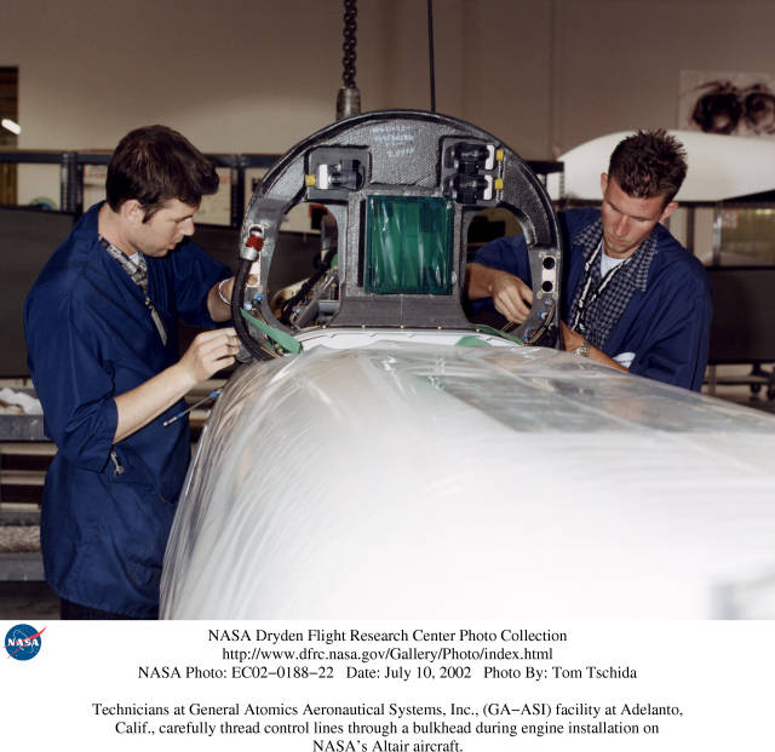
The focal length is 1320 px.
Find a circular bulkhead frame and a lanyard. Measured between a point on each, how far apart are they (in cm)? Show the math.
Circular bulkhead frame: pixel (399, 224), depth ≈ 253.2 cm
Lanyard: pixel (138, 280), depth ≈ 255.1 cm
Offset in the image plane ≈ 51.4 cm
Depth offset = 255.1 - 253.2 = 1.9 cm
Distance = √(offset in the image plane² + depth offset²) = √(51.4² + 1.9²) = 51.4 cm
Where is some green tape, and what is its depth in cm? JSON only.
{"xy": [275, 333], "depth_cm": 235.0}
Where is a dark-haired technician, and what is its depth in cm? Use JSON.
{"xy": [122, 373], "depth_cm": 247.9}
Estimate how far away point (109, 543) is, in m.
2.474
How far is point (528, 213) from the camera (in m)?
2.627
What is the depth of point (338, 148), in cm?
251.2
